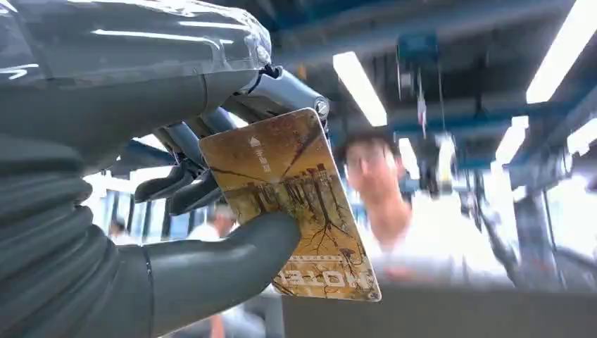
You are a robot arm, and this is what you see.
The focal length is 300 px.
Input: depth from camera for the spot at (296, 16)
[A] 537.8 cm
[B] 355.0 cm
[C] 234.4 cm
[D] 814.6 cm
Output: C
